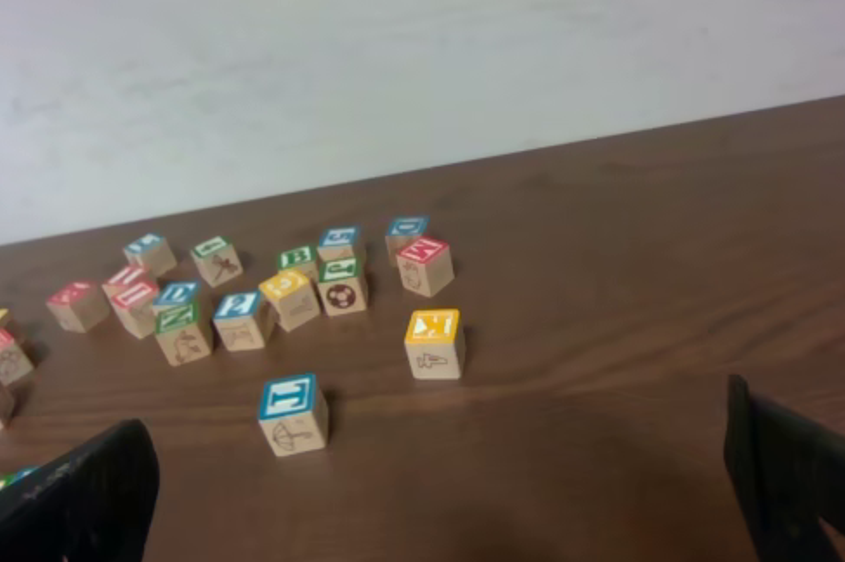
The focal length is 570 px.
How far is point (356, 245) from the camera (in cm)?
45.4
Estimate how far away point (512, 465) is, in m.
0.284
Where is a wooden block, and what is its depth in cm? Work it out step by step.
Location: (288, 290)
Opposite edges: (279, 275), (306, 322)
Size in pixels = √((306 - 279)² + (322 - 275)²) = 54 px
Real size ≈ 4.0 cm
Depth = focal length · real size / size in pixels = 570 · 4.0 / 54 = 42.2 cm
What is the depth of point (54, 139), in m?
0.596
